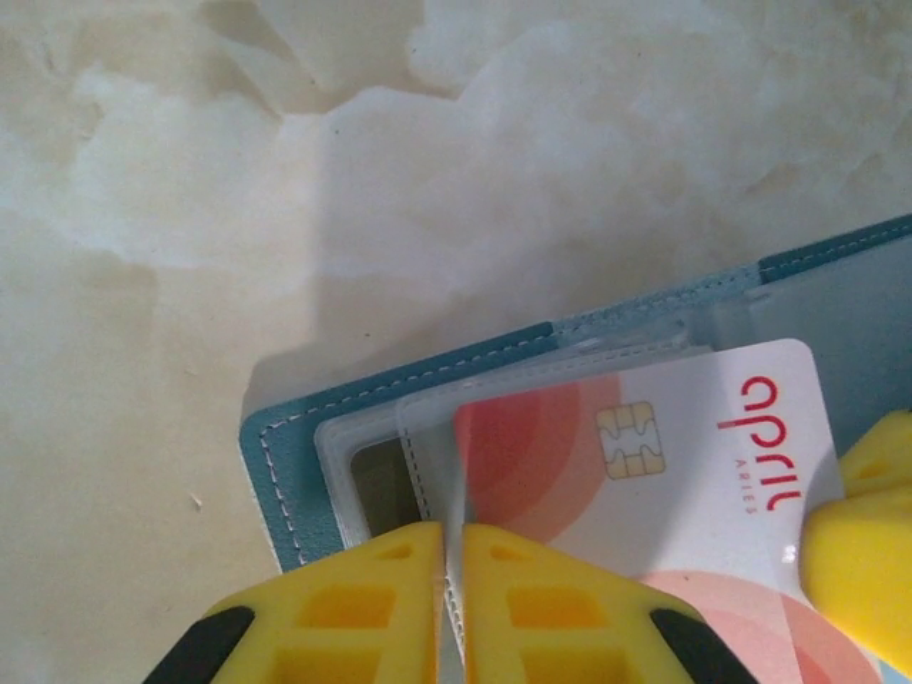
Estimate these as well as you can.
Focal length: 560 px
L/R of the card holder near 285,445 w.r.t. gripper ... Left
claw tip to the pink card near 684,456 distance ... 4cm
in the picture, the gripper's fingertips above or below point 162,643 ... Above
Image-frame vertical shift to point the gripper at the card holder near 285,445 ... Up
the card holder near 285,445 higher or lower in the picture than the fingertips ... Higher
